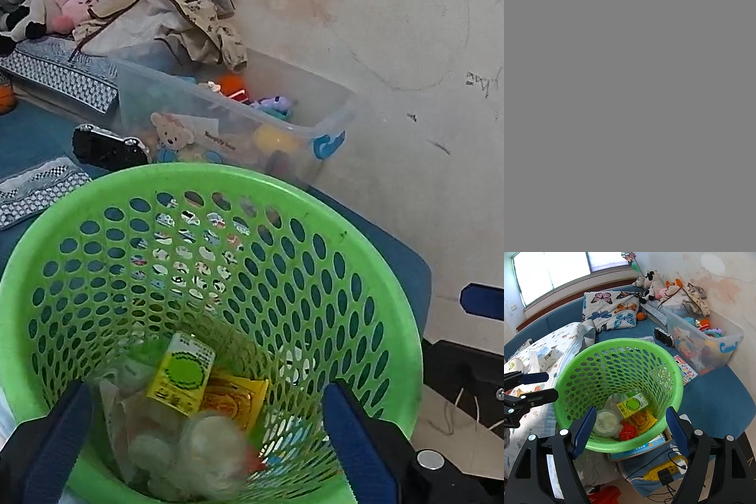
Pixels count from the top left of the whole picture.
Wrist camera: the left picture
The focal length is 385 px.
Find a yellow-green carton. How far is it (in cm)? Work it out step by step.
Location: (184, 373)
Edge pixels: (159, 362), (206, 384)
Apparent size = √((206 - 159)² + (384 - 362)²) = 52 px
Physical size ≈ 5.3 cm
Depth = focal length · physical size / apparent size = 385 · 5.3 / 52 = 39.2 cm
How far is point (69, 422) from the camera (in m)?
0.095
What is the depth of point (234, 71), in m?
0.772
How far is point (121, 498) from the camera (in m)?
0.146
